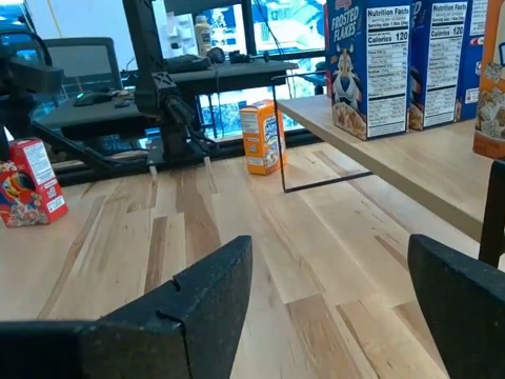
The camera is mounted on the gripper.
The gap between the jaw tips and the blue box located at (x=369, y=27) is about 204 millimeters.
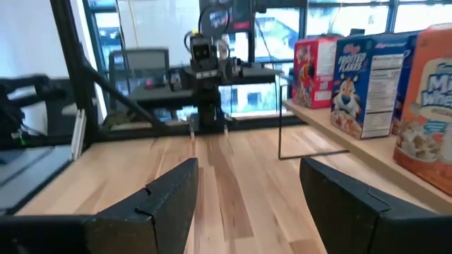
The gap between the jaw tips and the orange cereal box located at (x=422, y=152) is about 175 millimeters.
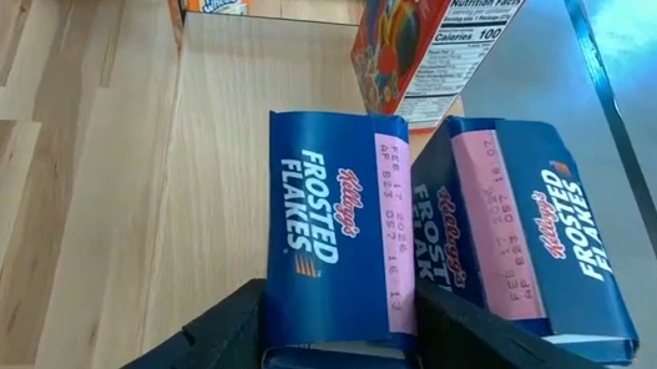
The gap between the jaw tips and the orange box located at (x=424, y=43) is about 143 millimeters.
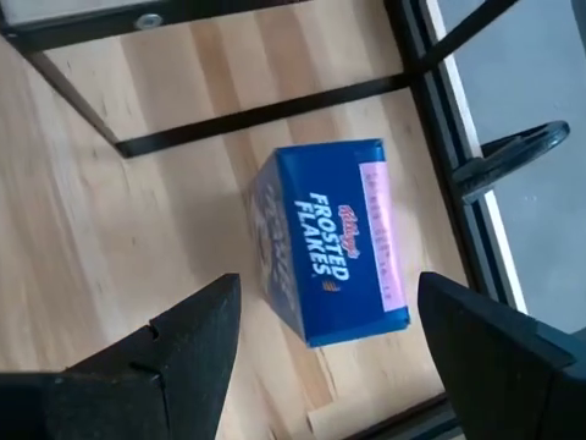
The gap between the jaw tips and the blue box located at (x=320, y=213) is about 39 millimeters.
